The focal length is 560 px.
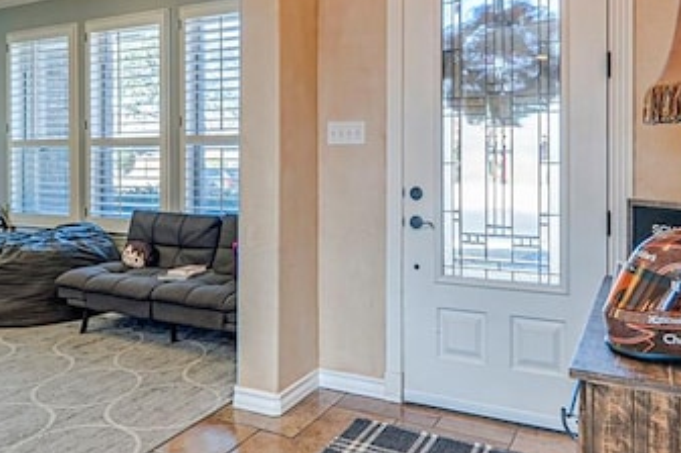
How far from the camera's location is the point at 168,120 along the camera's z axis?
5.04 m

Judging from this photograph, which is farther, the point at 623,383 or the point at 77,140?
the point at 77,140

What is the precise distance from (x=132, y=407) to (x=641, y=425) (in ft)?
8.21

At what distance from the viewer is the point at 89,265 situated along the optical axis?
4.62 meters

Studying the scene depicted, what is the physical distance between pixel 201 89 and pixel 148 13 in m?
0.92

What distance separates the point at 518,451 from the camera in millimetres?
2397

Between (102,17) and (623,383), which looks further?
(102,17)

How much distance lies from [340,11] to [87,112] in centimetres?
362

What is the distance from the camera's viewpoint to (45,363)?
142 inches

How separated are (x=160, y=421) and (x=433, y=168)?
1.74m

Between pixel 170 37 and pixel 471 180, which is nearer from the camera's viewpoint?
pixel 471 180

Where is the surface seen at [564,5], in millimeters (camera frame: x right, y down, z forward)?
(972, -959, 2294)

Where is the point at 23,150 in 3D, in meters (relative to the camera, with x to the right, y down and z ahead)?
(-3.27, -0.82, 6.03)

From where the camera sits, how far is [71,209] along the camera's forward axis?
5729 millimetres

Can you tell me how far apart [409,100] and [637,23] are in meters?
1.04

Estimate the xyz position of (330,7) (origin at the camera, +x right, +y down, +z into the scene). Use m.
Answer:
(-0.05, -1.15, 2.84)

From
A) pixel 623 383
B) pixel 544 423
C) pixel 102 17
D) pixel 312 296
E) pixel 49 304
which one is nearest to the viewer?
pixel 623 383

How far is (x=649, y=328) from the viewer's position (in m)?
1.17

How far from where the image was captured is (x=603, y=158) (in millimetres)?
2294

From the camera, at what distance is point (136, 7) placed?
16.9 ft

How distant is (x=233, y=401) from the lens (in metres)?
2.97

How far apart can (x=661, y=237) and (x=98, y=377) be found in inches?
121

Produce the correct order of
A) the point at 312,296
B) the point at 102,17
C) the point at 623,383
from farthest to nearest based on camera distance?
the point at 102,17
the point at 312,296
the point at 623,383
